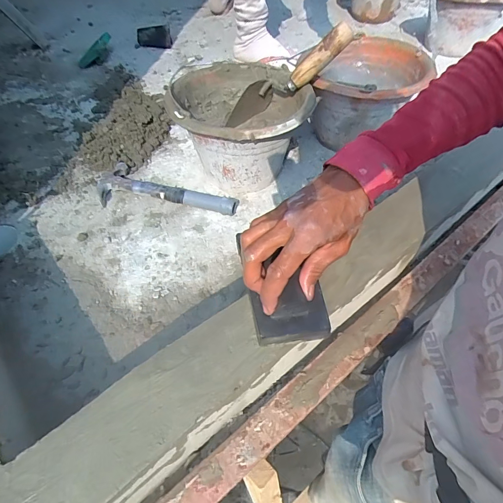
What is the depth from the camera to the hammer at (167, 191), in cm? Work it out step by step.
Opposite edges: (96, 190), (238, 200)
Physical span parallel to the image plane ≈ 26.9 cm
Apparent span = √((238 − 96)² + (200 − 190)²) = 142 px
Focal length ≈ 340 px
Distance from the camera = focal length × physical span ÷ apparent span = 340 × 26.9 ÷ 142 = 64.4 cm
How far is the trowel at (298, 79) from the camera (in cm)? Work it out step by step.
Opposite edges: (225, 122), (354, 33)
Physical span parallel to the image plane ≈ 28.2 cm
Apparent span = √((354 − 225)² + (122 − 33)²) = 157 px
Distance from the camera = focal length × physical span ÷ apparent span = 340 × 28.2 ÷ 157 = 61.1 cm
